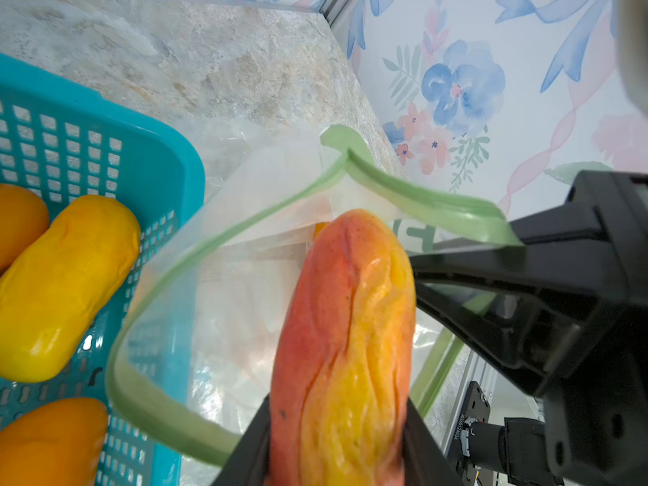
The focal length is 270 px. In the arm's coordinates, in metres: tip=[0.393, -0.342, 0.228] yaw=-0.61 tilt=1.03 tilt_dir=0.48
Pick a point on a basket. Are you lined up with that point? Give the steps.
Basket: at (79, 126)
Spot straight below the gripper: (336, 401)
Error right in the image ≈ -0.114 m
Error up in the image ≈ 0.140 m
Image right, in the arm's axes = (cos(yaw), sin(yaw)) = (cos(-0.61), sin(-0.61)) = (0.820, -0.573)
Image up, in the arm's axes = (-sin(yaw), cos(yaw)) = (0.573, 0.820)
Move = error right × image right + error up × image up = -0.114 × (0.820, -0.573) + 0.140 × (0.573, 0.820) = (-0.013, 0.180) m
Target = tip + move = (0.393, -0.342) + (-0.013, 0.180) = (0.380, -0.162) m
Length of the move = √((-0.013)² + 0.180²) = 0.180 m
Lined up (within 0.02 m)? 0.180 ≥ 0.02, so no
